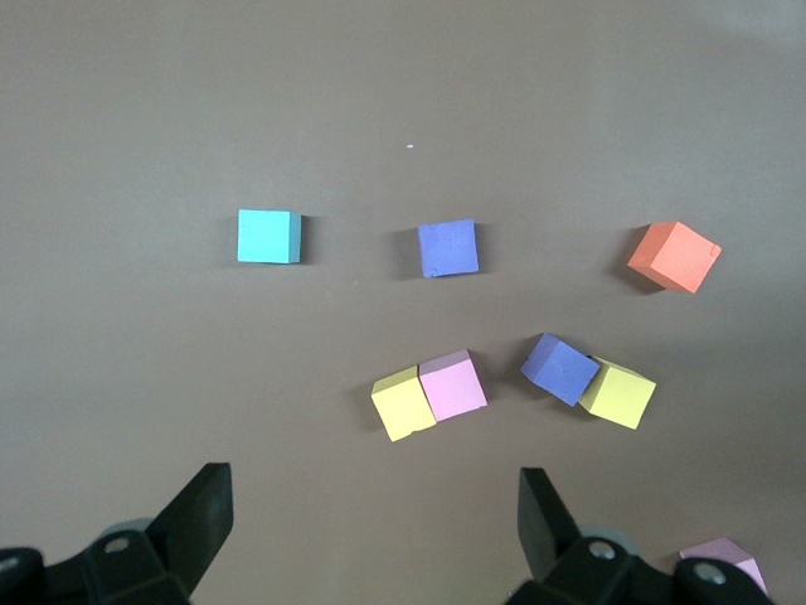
Query: Is the yellow block at (x=398, y=396) found to the left or right of the pale pink block at (x=720, y=548) in this wrist-cam image?
Result: left
Query: Keeping the purple-blue matte foam cube at (x=556, y=366) where it is, which way must the yellow block at (x=398, y=396) be moved to reach it, right or left?
Result: right
Query: Is the purple-blue matte foam cube at (x=556, y=366) narrow enough to fit between gripper fingers that open to 40 mm? Answer yes or no.
Result: No.
Query: Which vertical direction in the frame gets the purple-blue matte foam cube at (x=556, y=366) over to the pale pink block at (x=720, y=548)?
Result: down
